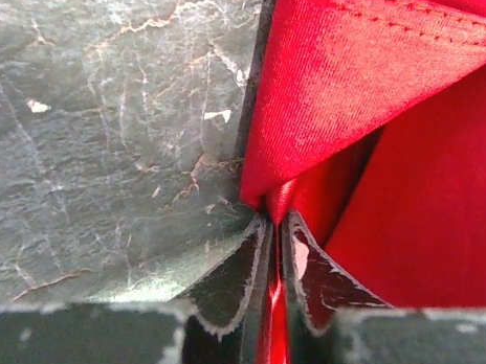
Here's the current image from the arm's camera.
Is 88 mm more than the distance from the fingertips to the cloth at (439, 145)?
yes

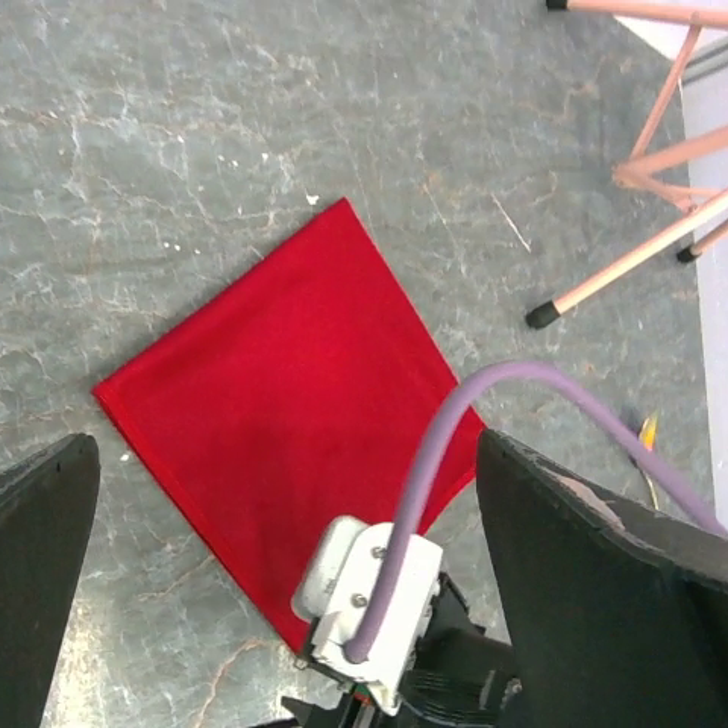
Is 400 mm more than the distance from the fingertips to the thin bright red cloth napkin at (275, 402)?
yes

